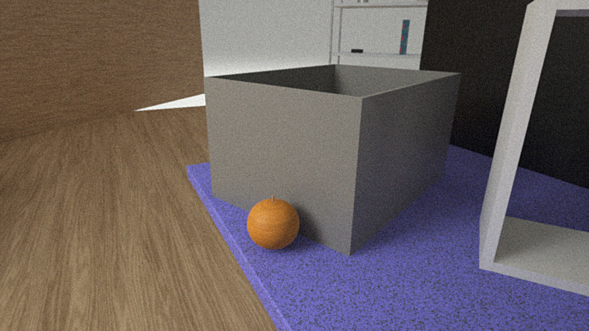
Operator: Estimate depth: the point at (64, 205).
Robot: The z-distance from the camera to the point at (64, 205) is 210.9 cm.
Operator: If I'm looking through this camera, how far away is the point at (583, 225)?
Robot: From the lens, the point at (583, 225) is about 57.9 cm away.
Operator: the camera and the point at (553, 274) less than 80 cm apart? True or false?
Robot: true
Operator: distance from camera to the point at (146, 288)?
Robot: The z-distance from the camera to the point at (146, 288) is 143.9 cm.
Operator: What's the distance to the point at (495, 154) from the camera position?
Robot: The point at (495, 154) appears at a camera distance of 52.6 cm.
